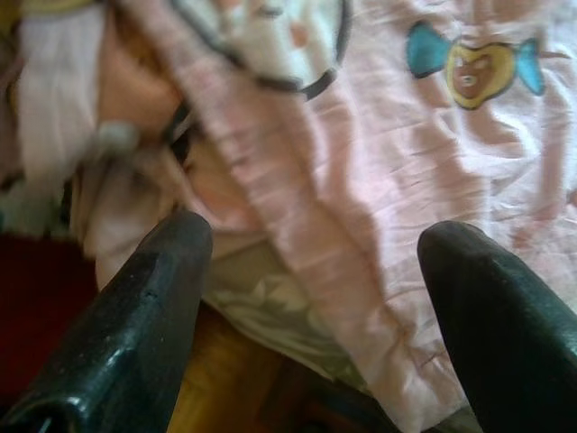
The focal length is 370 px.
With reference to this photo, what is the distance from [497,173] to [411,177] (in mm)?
70

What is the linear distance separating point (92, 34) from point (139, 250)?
0.732ft

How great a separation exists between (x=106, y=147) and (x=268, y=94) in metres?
0.115

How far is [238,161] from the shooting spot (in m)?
0.270

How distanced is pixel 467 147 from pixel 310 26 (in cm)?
15.9

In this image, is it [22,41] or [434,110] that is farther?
[434,110]

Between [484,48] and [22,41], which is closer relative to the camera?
[22,41]

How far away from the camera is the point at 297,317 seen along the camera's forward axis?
0.318 metres

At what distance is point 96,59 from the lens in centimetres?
23.3

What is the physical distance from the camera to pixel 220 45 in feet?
0.823

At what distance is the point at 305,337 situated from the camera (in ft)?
1.174

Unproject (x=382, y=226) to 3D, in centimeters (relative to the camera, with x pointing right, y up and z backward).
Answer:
(6.9, -0.8, -27.0)

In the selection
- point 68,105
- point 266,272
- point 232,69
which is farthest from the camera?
point 266,272

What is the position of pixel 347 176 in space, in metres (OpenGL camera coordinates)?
(0.044, 0.029, -0.274)

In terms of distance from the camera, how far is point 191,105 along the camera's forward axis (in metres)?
0.255

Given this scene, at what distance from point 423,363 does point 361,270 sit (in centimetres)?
8.3

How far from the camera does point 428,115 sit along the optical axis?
1.002 ft

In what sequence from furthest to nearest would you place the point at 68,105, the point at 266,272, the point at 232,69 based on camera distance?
1. the point at 266,272
2. the point at 232,69
3. the point at 68,105

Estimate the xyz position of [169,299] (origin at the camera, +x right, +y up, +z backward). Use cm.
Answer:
(-2.2, -1.5, -6.7)

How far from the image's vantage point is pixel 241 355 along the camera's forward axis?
0.866m

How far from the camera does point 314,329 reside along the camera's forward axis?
1.055 feet

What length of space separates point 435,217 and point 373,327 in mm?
96
